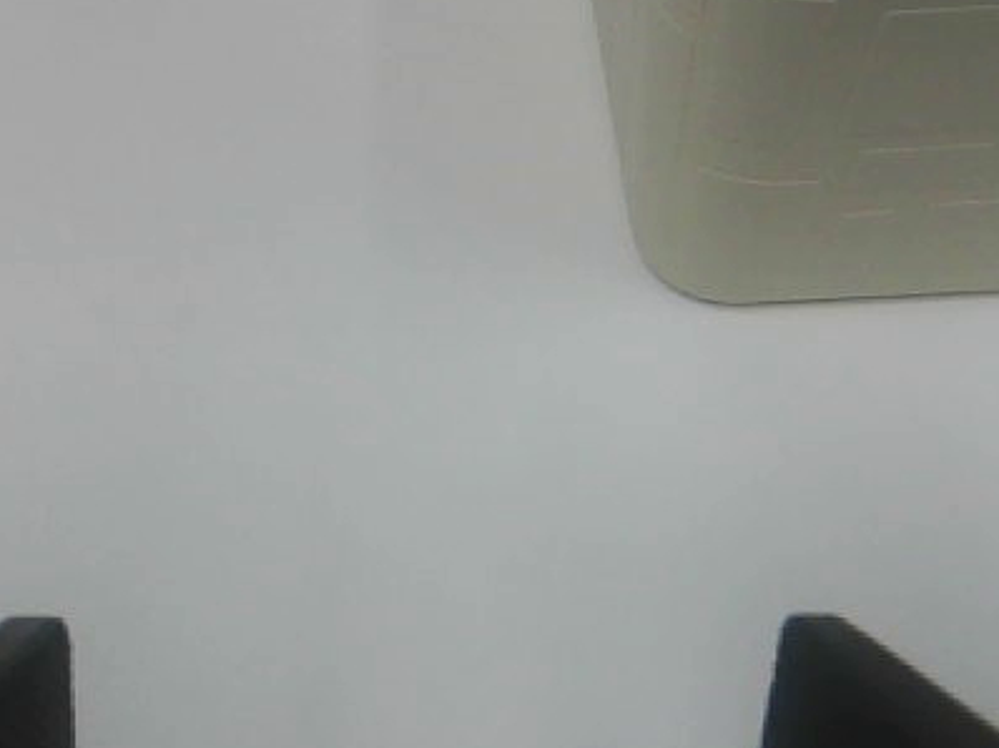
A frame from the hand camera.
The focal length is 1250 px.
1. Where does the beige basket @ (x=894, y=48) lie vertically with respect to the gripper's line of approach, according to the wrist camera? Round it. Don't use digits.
Four centimetres up
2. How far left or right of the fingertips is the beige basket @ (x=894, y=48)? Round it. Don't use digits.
Twelve centimetres right
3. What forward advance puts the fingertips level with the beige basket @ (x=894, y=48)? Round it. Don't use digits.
Twenty-two centimetres
